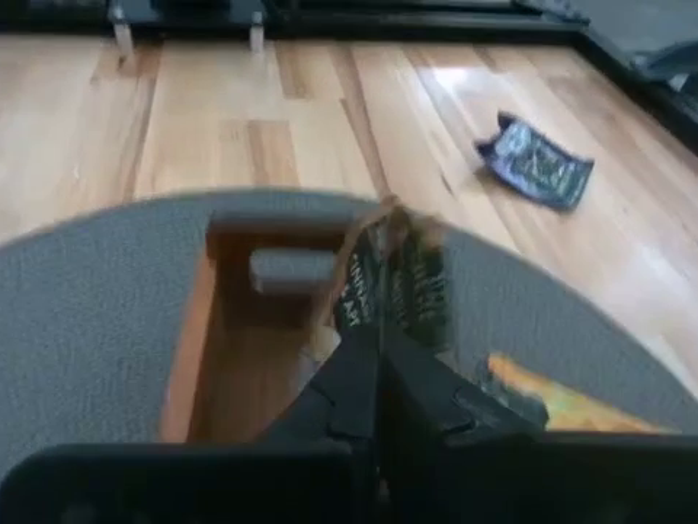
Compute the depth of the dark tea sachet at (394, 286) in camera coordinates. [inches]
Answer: 5.0 inches
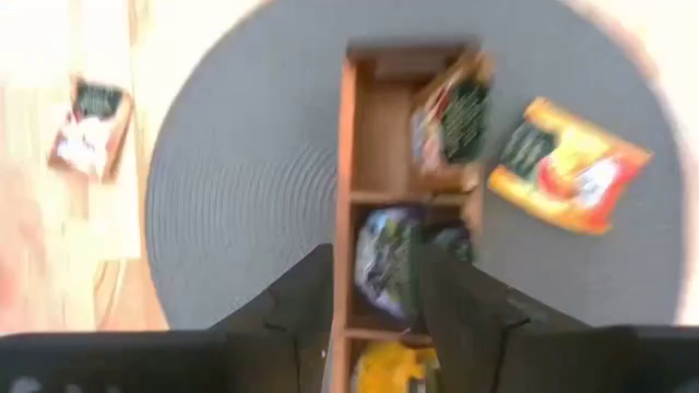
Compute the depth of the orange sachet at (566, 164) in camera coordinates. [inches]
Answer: 8.7 inches
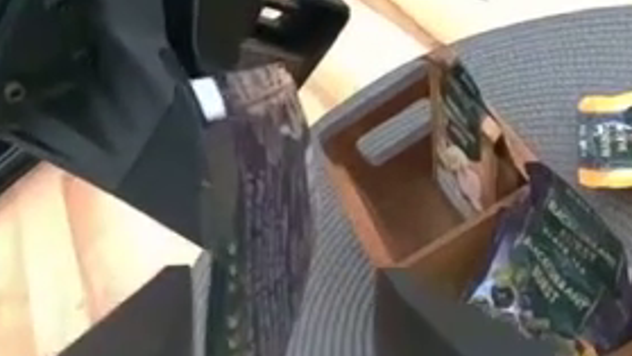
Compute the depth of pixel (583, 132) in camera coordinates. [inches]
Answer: 14.2 inches
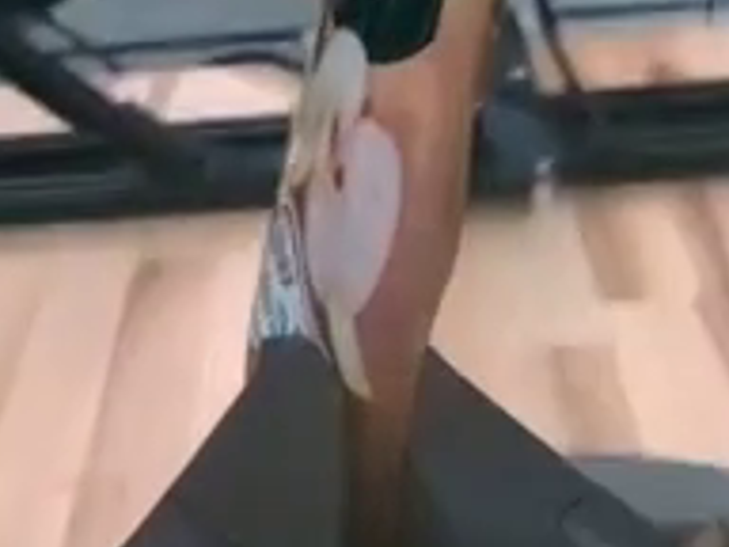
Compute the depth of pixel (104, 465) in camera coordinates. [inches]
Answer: 20.6 inches
